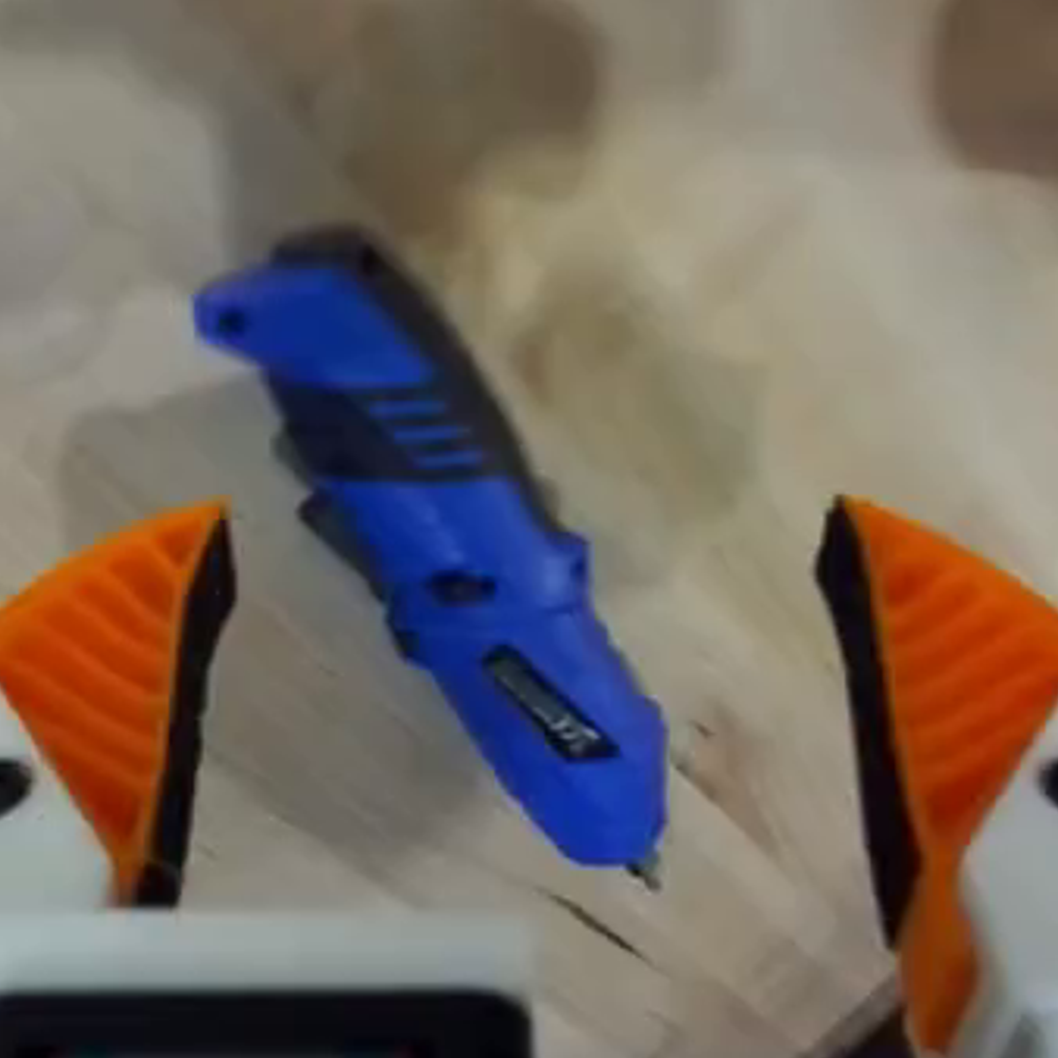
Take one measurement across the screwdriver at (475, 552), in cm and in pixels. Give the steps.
True size ≈ 4.7 cm
Opposite edges: (386, 611), (544, 508)
Size in the image = √((544 - 386)² + (611 - 508)²) = 189 px
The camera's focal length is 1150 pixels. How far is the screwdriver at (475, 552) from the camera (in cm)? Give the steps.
Distance from the camera = focal length × true size / size in the image = 1150 × 4.7 / 189 = 28.6 cm
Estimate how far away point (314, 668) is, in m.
0.323
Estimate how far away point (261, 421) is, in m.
0.290
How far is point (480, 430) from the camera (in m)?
0.272
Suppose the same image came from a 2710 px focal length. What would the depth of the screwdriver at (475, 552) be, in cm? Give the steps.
Distance from the camera = focal length × true size / size in the image = 2710 × 4.7 / 189 = 67.4 cm
